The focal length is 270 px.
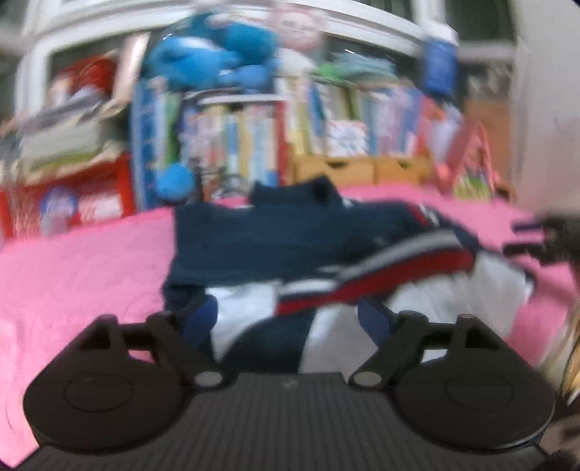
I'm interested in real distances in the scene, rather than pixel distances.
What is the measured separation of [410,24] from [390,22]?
111 mm

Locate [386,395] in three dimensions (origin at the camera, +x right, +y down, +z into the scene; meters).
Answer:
(0.022, 0.036, 0.050)

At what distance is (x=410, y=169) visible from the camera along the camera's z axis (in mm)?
738

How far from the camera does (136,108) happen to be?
429 mm

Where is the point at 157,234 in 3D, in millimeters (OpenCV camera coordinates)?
(-221, -1, 423)

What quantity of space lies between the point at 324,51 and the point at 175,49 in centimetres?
46.8

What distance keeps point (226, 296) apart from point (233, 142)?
1.427 feet

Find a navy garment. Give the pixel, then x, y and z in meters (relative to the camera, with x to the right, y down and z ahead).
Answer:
[261, 238], at (-0.034, 0.005, 0.340)

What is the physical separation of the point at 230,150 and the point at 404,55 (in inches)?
30.54

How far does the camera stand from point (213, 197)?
571 millimetres

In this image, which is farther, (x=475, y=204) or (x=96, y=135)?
(x=475, y=204)

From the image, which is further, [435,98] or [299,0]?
[435,98]

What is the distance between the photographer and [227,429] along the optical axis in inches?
1.62

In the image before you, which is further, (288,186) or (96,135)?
(288,186)

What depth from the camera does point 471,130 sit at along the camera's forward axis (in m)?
0.58

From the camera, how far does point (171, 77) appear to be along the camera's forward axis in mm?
454

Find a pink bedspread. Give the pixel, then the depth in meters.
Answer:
[83, 261], 0.330 meters

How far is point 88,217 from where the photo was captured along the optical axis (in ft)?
1.47

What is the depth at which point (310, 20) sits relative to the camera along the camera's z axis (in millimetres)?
563

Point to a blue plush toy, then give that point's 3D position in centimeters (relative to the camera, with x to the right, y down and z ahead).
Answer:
(214, 54), at (-16.0, -38.8, 47.7)
